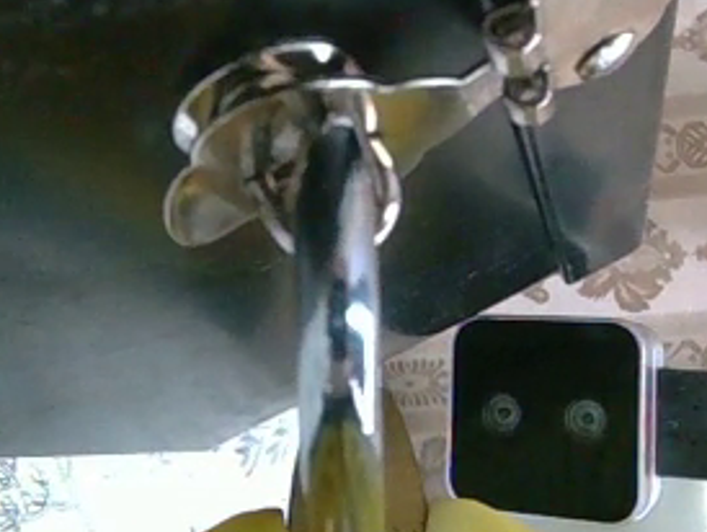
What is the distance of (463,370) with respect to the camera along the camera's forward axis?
221 mm

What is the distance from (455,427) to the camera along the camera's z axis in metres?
0.22

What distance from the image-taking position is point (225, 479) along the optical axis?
1.213 ft

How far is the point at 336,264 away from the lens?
71 millimetres

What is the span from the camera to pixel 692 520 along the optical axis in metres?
0.22

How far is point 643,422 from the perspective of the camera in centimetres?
20.8
